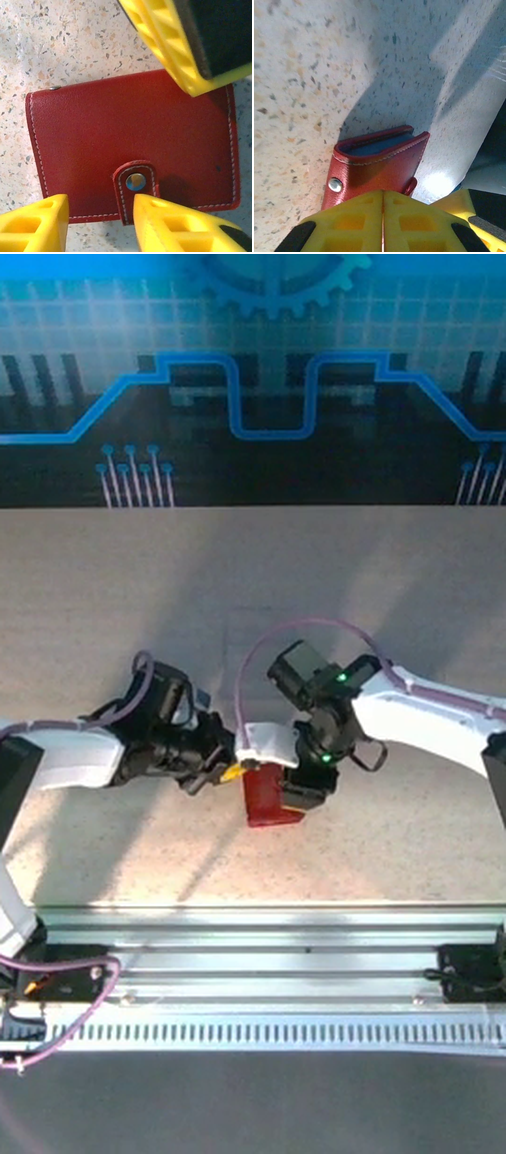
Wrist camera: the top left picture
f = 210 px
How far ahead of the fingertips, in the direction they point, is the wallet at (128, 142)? 2.2 cm
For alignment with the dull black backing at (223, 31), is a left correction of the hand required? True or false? False
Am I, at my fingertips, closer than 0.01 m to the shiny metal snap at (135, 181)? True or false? False
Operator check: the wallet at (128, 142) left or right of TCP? Right
